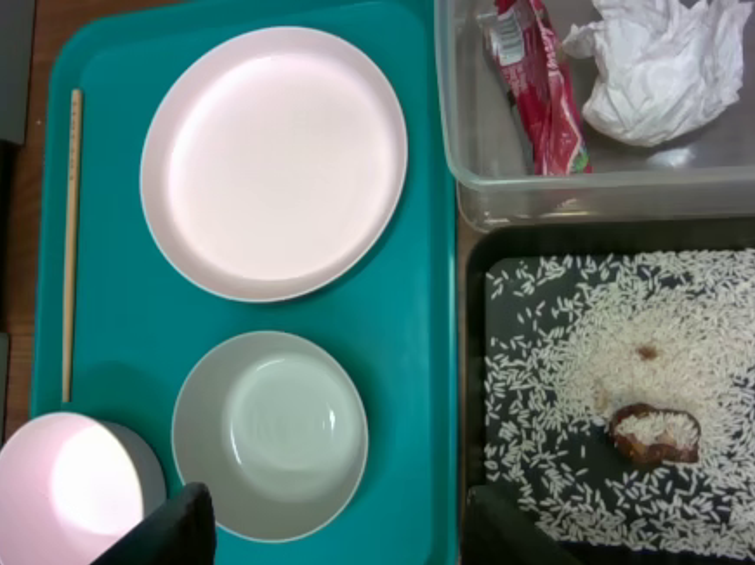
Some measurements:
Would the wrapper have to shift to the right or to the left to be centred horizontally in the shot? left
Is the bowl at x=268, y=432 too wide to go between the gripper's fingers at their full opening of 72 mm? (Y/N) Y
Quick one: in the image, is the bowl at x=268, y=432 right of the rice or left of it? left
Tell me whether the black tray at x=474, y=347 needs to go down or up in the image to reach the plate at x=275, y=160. up
